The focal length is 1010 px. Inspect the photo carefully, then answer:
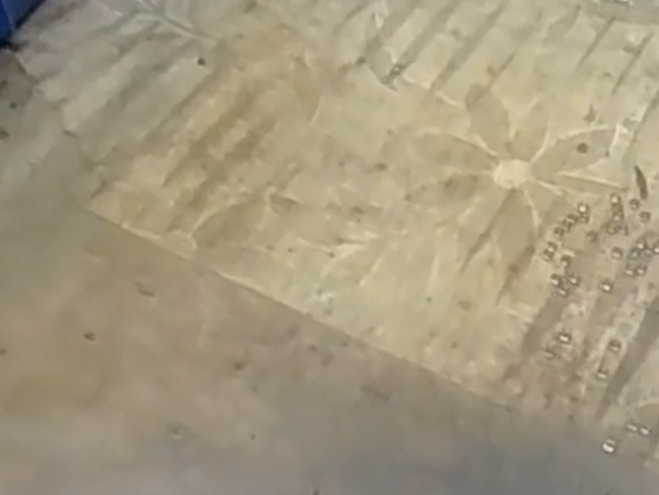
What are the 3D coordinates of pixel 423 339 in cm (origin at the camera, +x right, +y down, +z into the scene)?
(3.6, 3.4, 38.3)

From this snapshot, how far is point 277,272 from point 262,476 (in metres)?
0.082

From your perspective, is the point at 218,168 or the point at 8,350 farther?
the point at 218,168

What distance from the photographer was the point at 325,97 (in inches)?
17.84

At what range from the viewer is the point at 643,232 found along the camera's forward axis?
0.403 m

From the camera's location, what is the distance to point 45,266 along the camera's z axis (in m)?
0.404

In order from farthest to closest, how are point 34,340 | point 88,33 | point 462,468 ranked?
point 88,33 → point 34,340 → point 462,468

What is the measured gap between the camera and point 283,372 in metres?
0.384

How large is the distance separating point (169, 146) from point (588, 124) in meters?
0.183

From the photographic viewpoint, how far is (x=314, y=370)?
0.383 meters

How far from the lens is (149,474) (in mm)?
362

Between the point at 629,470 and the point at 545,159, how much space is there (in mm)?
139

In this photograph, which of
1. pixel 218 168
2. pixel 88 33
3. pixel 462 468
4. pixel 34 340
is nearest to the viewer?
pixel 462 468

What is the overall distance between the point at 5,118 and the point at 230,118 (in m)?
0.097

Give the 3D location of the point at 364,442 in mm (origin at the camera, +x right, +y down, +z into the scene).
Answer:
(13, 68, 363)

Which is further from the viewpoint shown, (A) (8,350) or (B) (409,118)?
(B) (409,118)

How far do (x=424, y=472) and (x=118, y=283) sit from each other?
0.140 m

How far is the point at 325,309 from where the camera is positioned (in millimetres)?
393

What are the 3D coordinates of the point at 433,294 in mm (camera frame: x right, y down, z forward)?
(41, 18, 394)

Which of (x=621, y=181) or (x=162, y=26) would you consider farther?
(x=162, y=26)

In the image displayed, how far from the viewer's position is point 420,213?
41.6 centimetres

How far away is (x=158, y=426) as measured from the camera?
14.58 inches

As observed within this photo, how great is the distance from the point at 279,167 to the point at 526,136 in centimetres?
10.8
